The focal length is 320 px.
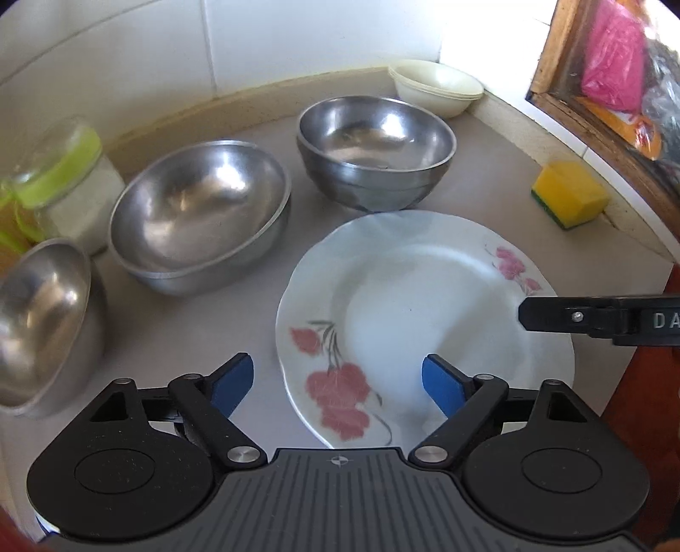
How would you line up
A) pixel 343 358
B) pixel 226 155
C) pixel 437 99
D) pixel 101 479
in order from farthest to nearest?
1. pixel 437 99
2. pixel 226 155
3. pixel 343 358
4. pixel 101 479

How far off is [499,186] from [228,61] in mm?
298

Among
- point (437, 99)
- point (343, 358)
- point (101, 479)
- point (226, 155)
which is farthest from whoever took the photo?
point (437, 99)

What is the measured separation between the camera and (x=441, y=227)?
0.211 m

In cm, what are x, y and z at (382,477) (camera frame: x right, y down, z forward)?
(0.8, 3.7, 5.3)

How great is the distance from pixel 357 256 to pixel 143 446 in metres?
0.162

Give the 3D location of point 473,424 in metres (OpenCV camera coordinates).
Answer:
(0.034, 0.035, 0.070)

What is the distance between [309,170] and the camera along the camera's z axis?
0.658ft

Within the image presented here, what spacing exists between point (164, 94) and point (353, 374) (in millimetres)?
305

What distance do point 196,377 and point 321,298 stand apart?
93 millimetres

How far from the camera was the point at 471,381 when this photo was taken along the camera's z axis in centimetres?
10.1

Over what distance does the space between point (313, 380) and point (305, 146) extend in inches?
5.38

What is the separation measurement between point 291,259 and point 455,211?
0.456 feet

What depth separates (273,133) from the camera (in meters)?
0.300

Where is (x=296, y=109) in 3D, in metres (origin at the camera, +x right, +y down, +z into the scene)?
(-0.050, -0.203, 0.322)

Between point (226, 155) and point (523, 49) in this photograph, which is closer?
point (226, 155)

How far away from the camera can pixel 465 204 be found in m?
0.249

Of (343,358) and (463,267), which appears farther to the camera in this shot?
(463,267)

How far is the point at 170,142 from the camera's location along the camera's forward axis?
0.871 feet

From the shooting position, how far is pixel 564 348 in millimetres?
155

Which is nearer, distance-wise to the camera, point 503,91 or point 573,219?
point 573,219

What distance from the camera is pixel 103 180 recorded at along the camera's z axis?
18.1cm

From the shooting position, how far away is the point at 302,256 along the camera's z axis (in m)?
0.209
